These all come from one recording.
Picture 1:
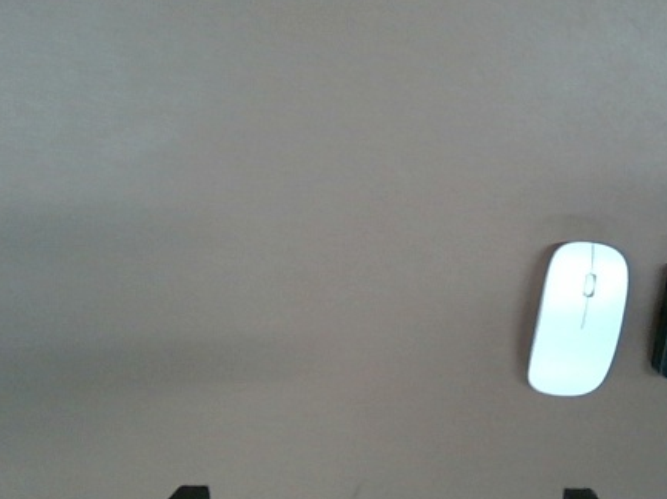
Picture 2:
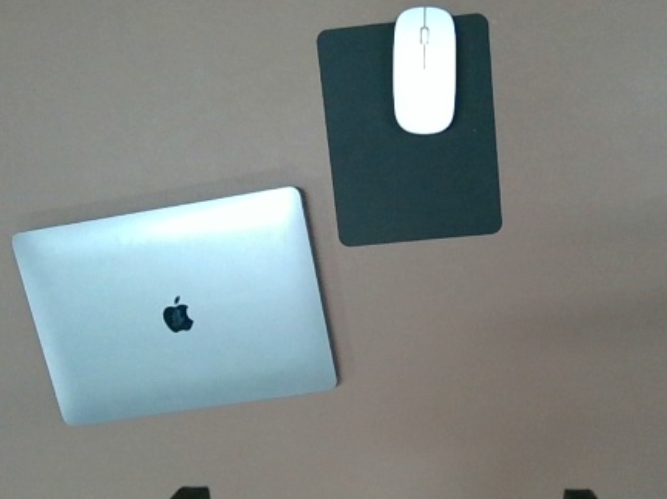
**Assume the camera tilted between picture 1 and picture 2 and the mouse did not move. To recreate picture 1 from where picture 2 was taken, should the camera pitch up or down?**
up

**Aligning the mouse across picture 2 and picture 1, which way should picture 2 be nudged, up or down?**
down

